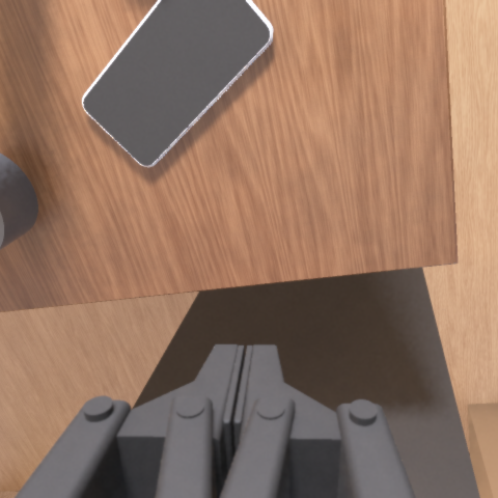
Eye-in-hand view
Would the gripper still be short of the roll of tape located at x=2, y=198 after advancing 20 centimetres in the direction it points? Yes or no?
Yes.

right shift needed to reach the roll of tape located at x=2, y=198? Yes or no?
No.

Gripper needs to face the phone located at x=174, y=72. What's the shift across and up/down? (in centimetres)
8.5 left; 5.6 up

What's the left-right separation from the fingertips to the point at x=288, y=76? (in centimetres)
0.5 right

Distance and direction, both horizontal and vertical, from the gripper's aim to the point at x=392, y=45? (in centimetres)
8.1 right; 7.5 up

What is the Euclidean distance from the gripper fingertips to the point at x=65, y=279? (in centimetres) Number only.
43.9

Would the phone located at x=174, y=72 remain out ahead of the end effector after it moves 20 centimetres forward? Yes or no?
Yes.

